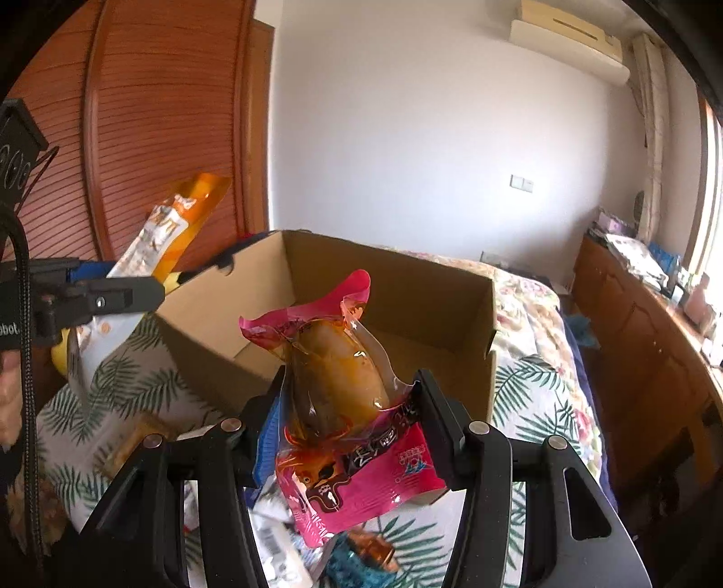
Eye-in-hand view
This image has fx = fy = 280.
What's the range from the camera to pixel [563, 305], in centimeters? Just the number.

147.4

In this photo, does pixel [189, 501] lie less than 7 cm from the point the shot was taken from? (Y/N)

N

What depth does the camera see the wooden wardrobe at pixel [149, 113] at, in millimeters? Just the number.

564

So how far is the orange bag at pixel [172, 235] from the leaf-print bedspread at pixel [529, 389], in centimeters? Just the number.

41.2

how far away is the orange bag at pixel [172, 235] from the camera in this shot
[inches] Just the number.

4.9

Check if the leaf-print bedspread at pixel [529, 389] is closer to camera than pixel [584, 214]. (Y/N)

Y

